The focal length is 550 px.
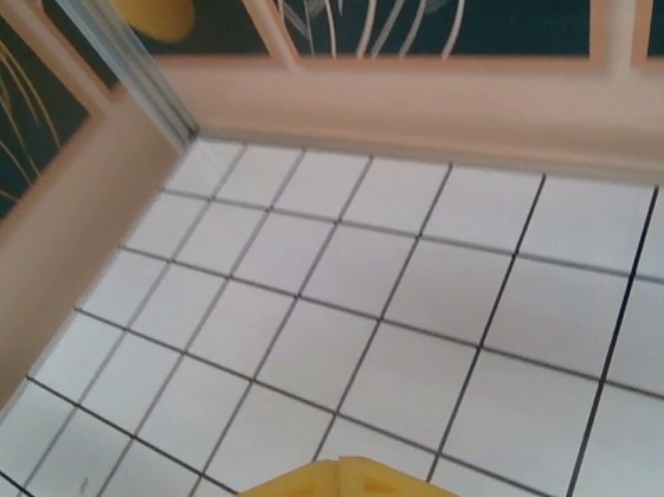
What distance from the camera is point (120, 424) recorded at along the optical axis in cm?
56.9

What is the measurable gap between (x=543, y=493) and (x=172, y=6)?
0.644 meters

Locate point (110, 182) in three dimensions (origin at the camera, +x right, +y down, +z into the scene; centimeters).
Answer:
(-31.8, -9.4, 79.1)

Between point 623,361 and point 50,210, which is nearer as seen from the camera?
point 623,361

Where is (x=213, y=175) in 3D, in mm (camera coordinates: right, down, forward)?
(-163, -99, 758)

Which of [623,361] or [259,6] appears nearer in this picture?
[623,361]

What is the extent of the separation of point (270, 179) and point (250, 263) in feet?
0.420

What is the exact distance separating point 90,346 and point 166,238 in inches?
6.49

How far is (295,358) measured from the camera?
53.8cm

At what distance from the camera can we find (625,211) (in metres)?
0.502

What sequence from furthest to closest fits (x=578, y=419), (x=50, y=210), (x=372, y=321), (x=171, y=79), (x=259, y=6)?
(x=171, y=79)
(x=50, y=210)
(x=259, y=6)
(x=372, y=321)
(x=578, y=419)

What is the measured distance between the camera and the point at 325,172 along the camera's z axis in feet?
2.225

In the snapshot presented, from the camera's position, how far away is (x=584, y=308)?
18.25 inches

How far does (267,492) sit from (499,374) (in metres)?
0.416

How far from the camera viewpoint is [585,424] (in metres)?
0.411

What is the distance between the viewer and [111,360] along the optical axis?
626 mm

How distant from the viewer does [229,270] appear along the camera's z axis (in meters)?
0.642

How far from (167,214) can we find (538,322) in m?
0.497

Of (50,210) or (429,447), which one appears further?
(50,210)

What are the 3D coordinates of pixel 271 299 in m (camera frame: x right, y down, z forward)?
(-0.066, 0.055, 0.593)

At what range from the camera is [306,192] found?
2.201ft

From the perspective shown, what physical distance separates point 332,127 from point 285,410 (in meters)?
0.370

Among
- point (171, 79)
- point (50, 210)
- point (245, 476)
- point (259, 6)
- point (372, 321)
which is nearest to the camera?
point (245, 476)
